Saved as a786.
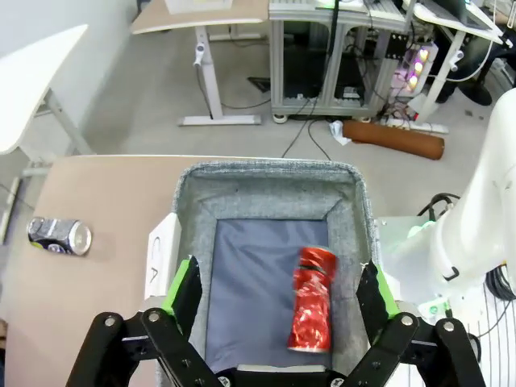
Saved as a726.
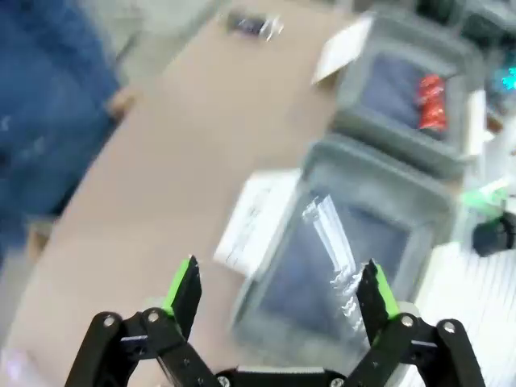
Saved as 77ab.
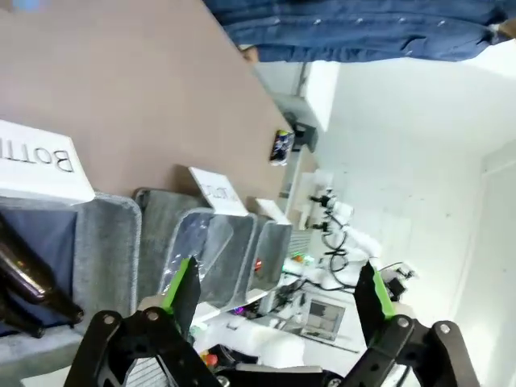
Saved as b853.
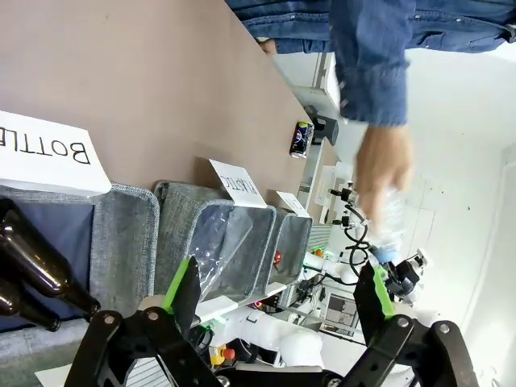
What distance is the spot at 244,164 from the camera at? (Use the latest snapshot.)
68 cm
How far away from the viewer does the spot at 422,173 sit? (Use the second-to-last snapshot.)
327 cm
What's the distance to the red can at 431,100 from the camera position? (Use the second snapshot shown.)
43 cm
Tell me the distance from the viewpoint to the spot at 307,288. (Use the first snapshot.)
33 cm
